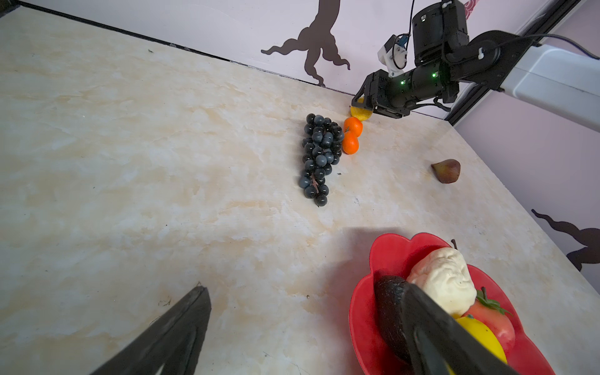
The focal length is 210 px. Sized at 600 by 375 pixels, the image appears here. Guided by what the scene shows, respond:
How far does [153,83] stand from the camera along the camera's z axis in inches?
13.97

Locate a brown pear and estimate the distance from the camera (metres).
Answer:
[447,171], 0.472 metres

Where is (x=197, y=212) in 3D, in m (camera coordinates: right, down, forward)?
(-0.127, 0.037, 0.253)

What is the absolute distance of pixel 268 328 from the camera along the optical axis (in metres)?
0.21

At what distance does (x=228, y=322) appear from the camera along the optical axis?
7.96 inches

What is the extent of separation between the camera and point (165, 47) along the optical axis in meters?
0.42

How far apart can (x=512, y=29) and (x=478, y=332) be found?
83.0 centimetres

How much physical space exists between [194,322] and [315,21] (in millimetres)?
590

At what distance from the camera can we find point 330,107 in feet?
1.71

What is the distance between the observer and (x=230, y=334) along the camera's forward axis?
19.7 cm

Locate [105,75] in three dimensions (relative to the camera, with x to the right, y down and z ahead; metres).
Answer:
(-0.309, -0.153, 0.328)

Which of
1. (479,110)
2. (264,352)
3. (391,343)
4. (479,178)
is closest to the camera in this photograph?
(264,352)

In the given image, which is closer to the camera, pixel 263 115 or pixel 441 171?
pixel 263 115

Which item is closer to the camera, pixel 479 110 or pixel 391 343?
pixel 391 343

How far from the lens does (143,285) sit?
0.20 metres

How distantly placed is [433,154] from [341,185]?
358mm

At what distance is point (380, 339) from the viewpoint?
0.23 meters

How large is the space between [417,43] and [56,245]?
519 millimetres
